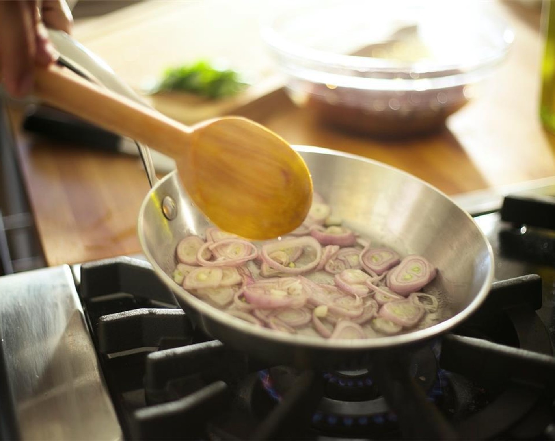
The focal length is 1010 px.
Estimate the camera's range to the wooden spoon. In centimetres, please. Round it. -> 64 centimeters
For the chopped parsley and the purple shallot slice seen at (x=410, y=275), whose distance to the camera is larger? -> The chopped parsley
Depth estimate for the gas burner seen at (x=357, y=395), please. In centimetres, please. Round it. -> 61 centimeters
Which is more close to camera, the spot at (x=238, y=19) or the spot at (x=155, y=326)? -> The spot at (x=155, y=326)
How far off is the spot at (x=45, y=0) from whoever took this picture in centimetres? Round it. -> 69 centimeters
